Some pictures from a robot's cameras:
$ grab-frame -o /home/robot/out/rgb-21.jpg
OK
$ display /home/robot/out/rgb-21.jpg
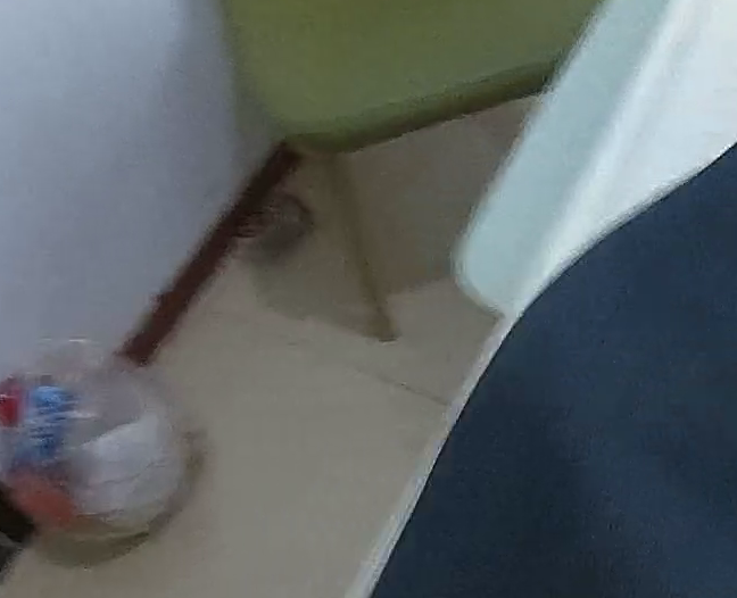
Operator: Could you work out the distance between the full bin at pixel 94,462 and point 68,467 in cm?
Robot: 3.6
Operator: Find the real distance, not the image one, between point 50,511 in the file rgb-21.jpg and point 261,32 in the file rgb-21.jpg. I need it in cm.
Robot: 68.8
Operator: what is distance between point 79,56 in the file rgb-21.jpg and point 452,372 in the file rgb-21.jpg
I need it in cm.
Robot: 67.3
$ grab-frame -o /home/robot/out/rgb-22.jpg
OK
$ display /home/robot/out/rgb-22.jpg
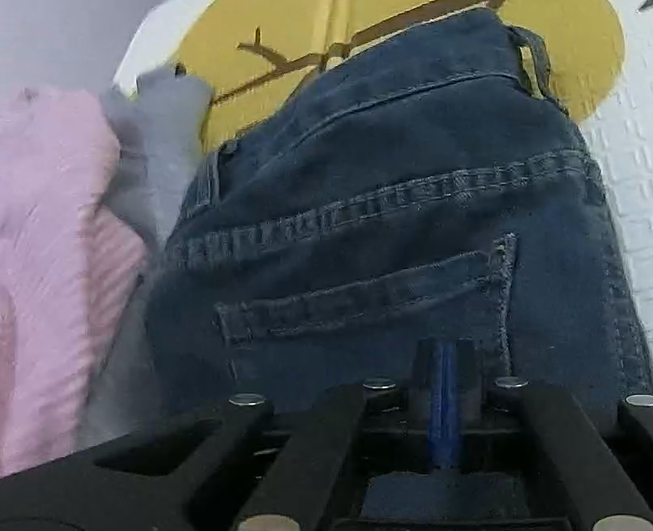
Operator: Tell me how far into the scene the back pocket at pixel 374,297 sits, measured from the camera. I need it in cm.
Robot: 20.8
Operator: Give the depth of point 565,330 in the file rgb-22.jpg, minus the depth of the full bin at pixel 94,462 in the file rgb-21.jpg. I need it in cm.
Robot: -87.6
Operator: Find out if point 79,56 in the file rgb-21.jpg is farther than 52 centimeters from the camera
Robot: yes
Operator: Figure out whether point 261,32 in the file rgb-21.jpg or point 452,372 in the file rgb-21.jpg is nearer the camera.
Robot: point 261,32 in the file rgb-21.jpg
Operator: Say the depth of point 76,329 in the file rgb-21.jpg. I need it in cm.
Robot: 117.8
